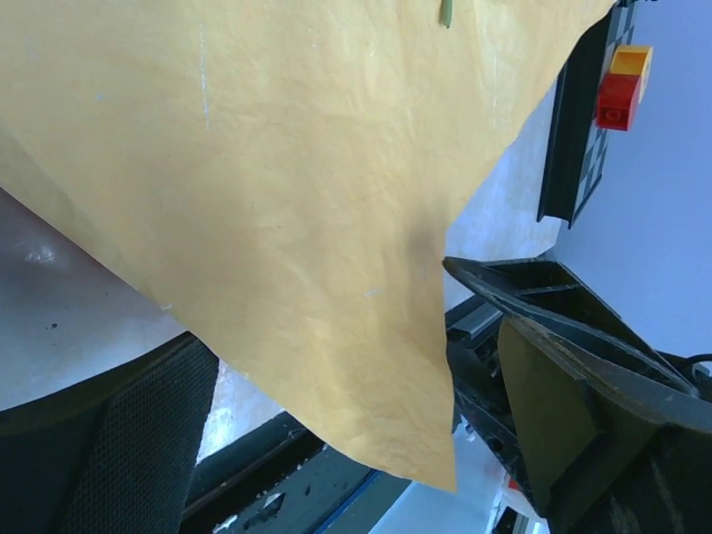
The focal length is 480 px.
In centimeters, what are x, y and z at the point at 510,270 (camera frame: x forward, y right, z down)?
(25.8, 8.3, 0.2)

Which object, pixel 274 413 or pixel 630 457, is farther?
pixel 274 413

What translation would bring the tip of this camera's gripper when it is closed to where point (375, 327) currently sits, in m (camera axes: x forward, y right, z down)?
(0.084, 0.007, 0.010)

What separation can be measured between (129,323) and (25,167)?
56mm

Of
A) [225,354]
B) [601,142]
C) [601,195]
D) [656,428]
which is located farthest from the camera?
[601,195]

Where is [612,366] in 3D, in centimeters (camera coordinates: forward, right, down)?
(10.3, 5.6, 2.2)

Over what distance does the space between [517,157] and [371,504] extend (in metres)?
0.320

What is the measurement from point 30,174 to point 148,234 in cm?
3.7

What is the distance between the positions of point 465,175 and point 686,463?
28.2cm

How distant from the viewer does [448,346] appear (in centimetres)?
28.1

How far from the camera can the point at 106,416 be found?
0.084 m

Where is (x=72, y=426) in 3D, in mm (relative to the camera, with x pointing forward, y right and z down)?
(74, -44, 25)

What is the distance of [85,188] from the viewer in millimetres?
129

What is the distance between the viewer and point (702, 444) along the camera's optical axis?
6.2 cm

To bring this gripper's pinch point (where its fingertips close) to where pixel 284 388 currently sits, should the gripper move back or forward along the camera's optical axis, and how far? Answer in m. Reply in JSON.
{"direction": "forward", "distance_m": 0.034}

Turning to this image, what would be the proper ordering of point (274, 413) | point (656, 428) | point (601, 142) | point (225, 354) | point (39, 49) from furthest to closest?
point (601, 142) → point (274, 413) → point (225, 354) → point (39, 49) → point (656, 428)

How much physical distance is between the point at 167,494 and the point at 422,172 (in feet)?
0.711

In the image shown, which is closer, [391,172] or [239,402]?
[239,402]

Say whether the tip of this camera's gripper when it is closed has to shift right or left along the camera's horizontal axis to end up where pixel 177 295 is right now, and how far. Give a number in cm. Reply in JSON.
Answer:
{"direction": "left", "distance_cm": 6.1}

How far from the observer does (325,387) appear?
199 millimetres

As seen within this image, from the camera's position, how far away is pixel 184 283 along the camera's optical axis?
15.9 centimetres

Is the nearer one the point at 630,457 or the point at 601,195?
the point at 630,457

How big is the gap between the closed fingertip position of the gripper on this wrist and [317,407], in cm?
6.2

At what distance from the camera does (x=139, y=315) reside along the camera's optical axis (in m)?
0.155

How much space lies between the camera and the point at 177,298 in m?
0.158

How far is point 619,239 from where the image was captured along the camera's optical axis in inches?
28.39

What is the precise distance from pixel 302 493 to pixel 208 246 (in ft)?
0.579
